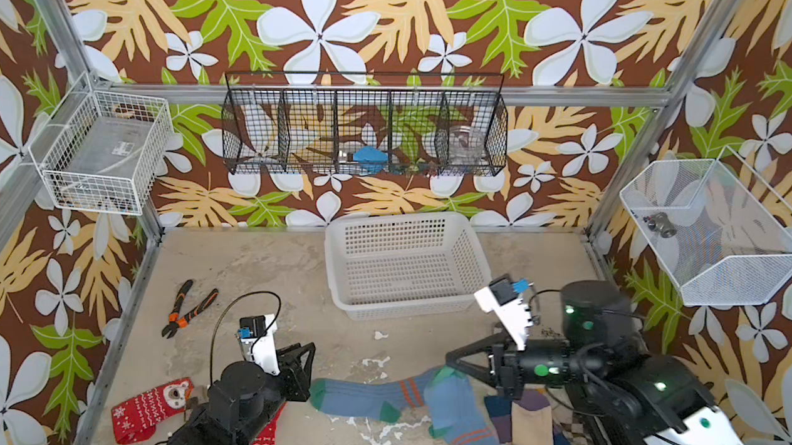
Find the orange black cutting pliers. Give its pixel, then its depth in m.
(177, 318), 1.043 m
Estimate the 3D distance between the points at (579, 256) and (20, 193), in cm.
121.5
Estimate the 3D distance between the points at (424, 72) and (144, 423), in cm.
88.1
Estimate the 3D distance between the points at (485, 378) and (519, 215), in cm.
76.3
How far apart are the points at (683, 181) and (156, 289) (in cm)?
119.2
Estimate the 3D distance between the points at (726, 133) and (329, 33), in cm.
74.5
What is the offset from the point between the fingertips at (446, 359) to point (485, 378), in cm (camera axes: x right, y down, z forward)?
4.4, 1.9, -3.8
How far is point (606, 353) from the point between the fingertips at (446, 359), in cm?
20.4
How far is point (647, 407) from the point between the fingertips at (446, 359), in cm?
24.4
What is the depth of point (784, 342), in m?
0.706
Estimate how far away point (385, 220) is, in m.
1.215
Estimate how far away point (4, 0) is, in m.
0.733
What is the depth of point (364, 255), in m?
1.151
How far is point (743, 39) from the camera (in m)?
0.795
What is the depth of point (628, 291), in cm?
113.6
